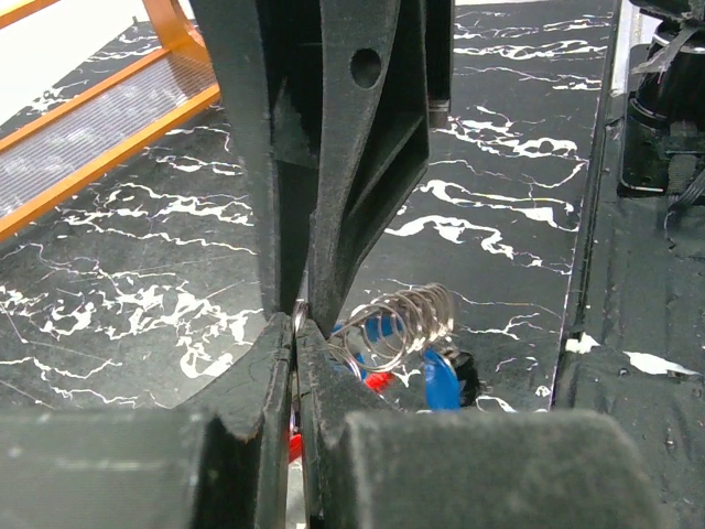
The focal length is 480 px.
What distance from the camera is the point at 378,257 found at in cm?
33.8

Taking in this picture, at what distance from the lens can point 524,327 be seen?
0.286m

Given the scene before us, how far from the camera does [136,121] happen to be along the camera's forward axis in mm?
506

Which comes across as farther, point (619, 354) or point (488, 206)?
point (488, 206)

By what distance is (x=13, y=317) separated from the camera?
0.350m

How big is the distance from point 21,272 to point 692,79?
532 millimetres

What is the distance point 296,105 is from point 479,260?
214mm

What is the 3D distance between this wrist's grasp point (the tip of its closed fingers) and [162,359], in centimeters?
19.6

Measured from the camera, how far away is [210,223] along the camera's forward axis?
1.280ft

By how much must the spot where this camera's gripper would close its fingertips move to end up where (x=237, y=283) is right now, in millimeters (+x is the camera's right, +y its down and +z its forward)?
(-66, -5, 193)

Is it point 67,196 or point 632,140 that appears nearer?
point 632,140

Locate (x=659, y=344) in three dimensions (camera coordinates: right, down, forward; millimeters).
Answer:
(164, 43, 272)

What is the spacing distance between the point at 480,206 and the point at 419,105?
21.7cm

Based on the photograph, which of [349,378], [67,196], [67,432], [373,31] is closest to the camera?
[67,432]

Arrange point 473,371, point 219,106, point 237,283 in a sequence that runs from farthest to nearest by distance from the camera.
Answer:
point 219,106 → point 237,283 → point 473,371

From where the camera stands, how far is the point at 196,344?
0.310 metres

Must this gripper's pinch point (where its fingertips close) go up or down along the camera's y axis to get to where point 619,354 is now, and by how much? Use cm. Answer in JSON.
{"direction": "down", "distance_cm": 2.9}

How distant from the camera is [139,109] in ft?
1.717

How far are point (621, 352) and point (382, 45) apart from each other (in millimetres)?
230

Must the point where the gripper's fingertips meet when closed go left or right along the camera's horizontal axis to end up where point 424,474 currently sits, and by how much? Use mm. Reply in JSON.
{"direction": "right", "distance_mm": 23}

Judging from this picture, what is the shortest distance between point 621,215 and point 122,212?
400 mm

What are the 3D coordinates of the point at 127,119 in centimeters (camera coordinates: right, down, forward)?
(-25.5, -16.4, 51.4)

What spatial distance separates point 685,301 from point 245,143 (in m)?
0.270

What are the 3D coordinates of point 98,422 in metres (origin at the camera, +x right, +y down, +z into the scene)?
(-0.018, 0.011, 0.031)

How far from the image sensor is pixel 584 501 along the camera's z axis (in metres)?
0.031

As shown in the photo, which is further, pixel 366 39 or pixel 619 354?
pixel 619 354

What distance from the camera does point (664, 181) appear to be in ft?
1.119
